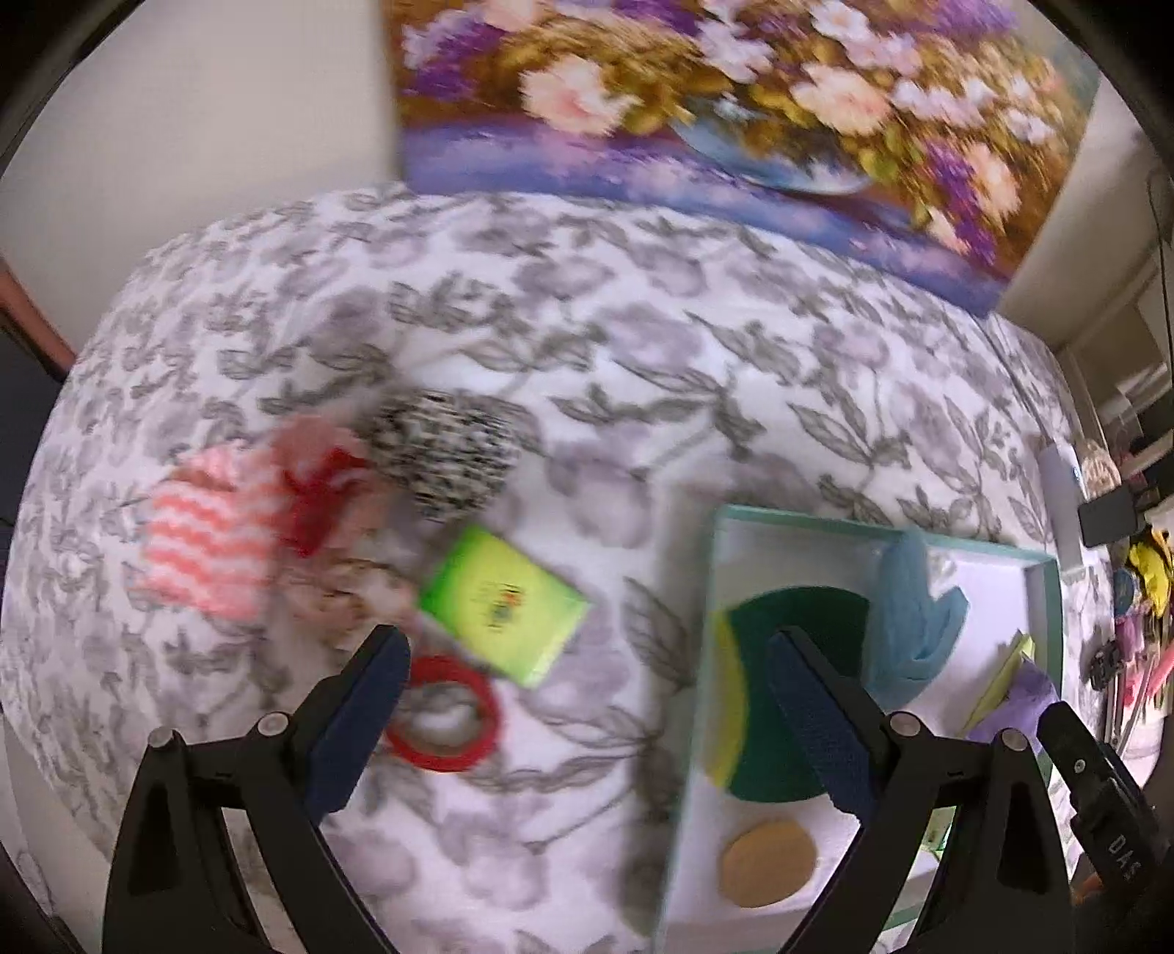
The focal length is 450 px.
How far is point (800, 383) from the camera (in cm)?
25.2
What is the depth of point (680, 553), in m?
0.21
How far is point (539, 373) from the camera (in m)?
0.25
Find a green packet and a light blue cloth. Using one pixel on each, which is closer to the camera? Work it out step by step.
Green packet: pixel (507, 610), depth ≈ 18.0 cm
Light blue cloth: pixel (910, 634), depth ≈ 14.0 cm
Comparison: 14.0 < 18.0
Closer to the camera: light blue cloth
